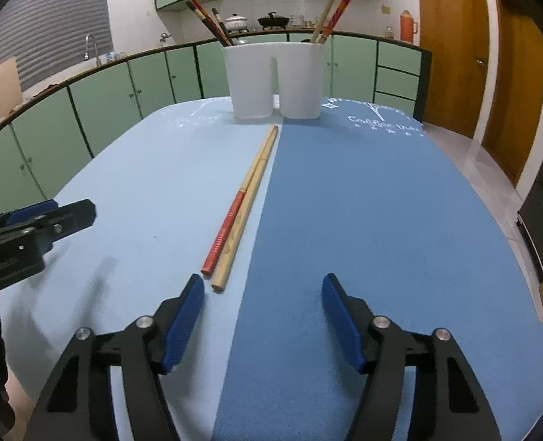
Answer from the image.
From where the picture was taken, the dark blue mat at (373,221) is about 160 millimeters away.
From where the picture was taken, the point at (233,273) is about 133 millimeters away.
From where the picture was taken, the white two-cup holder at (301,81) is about 278 millimeters away.
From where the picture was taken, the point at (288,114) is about 322 millimeters away.
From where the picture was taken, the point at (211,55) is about 1671 millimeters away.
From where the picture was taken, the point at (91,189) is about 220 millimeters away.
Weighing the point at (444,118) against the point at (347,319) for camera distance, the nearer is the point at (347,319).
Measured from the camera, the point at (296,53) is 246 millimeters away.
